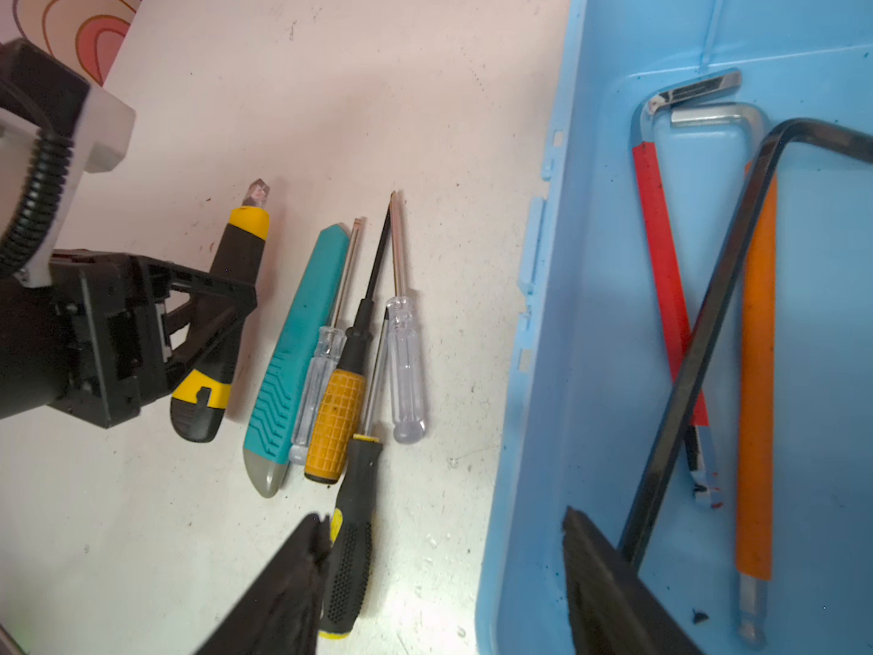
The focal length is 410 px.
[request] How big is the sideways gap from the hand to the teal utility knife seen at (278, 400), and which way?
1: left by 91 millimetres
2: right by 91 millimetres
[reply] 1: left by 91 millimetres
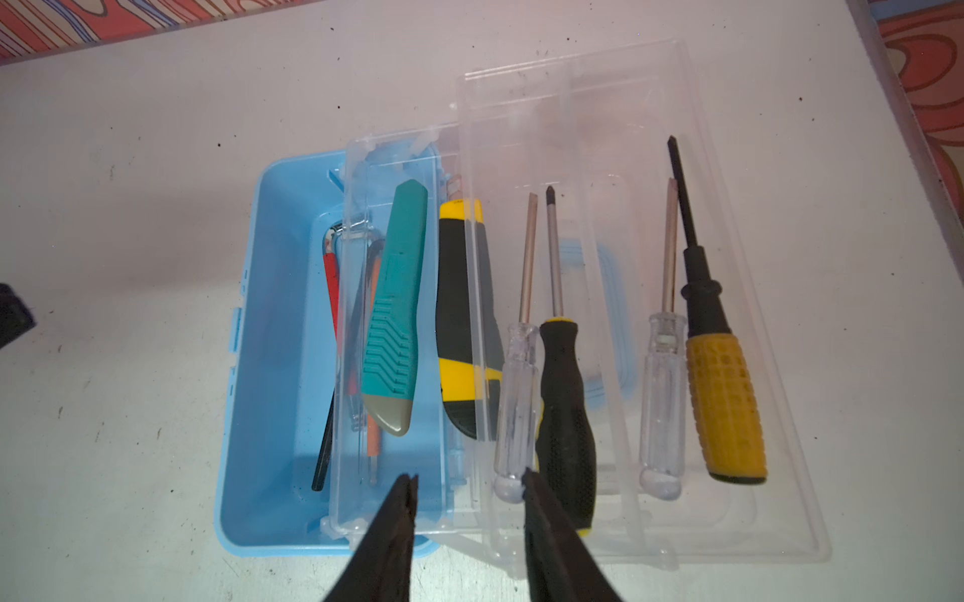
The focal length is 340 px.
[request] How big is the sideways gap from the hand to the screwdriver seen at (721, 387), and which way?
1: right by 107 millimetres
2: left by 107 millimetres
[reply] 1: right by 107 millimetres
